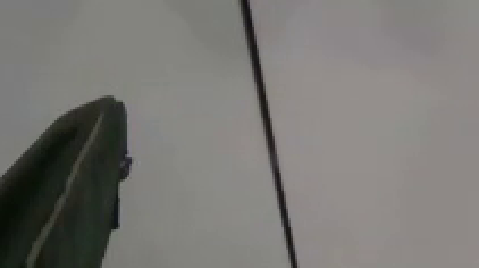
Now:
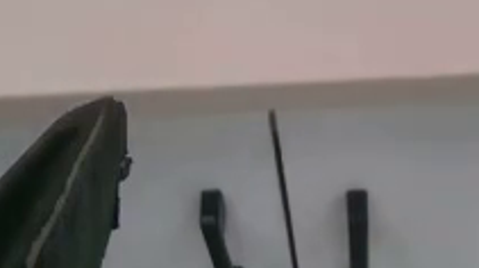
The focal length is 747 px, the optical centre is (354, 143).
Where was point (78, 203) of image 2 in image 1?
on the gripper
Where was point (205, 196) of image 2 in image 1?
out of view
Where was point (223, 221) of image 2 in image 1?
out of view
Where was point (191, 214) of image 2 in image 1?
out of view
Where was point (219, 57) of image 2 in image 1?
out of view
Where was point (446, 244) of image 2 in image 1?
out of view
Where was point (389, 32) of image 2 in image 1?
out of view
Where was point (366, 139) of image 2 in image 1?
out of view
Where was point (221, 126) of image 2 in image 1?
out of view
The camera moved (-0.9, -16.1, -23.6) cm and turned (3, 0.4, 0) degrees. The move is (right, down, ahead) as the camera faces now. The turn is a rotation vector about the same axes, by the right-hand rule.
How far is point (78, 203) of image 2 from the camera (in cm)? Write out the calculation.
Same point in image 1: it moves with the camera, so can't triangulate
Depth by eye ≈ 10.5 cm
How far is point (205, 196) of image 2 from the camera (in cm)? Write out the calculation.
Same point in image 1: out of view, so can't triangulate
Depth by eye ≈ 42.4 cm
